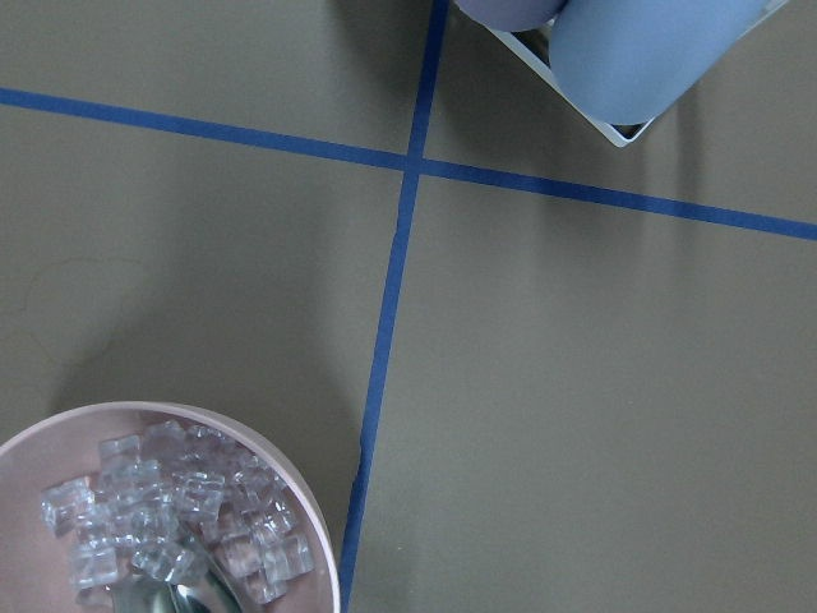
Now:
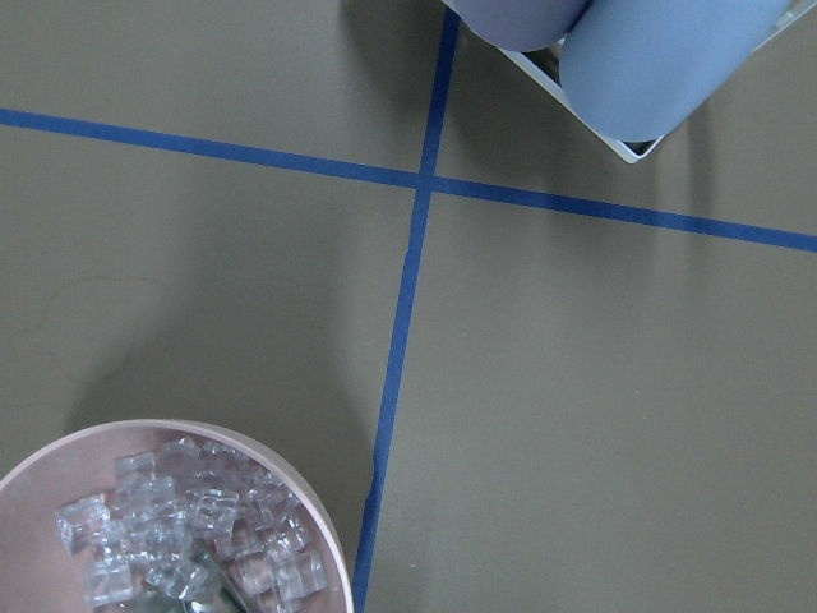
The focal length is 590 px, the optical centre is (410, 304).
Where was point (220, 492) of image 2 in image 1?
[206, 475]
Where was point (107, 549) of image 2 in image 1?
[92, 532]
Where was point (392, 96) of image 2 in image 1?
[380, 76]
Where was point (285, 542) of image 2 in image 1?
[271, 525]
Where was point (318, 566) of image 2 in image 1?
[305, 549]
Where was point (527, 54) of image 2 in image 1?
[517, 34]
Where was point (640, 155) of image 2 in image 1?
[629, 138]
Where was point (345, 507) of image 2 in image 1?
[332, 490]
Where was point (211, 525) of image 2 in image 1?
[197, 508]
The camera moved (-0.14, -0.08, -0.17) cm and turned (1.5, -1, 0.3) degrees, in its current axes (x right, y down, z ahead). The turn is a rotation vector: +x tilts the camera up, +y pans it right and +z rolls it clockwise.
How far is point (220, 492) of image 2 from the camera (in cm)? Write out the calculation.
In image 1: (206, 475)
Lens distortion: small
Without the rotation = (206, 475) rotated by (-1.5, 1, -0.3) degrees = (217, 492)
Disparity in x = 217 - 220 = -3 px, too small to triangulate
Estimated depth: about 34.5 cm
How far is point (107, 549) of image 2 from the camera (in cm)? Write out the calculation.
In image 1: (92, 532)
Lens distortion: small
Without the rotation = (92, 532) rotated by (-1.5, 1, -0.3) degrees = (103, 549)
Disparity in x = 103 - 107 = -4 px, too small to triangulate
Estimated depth: about 33.9 cm
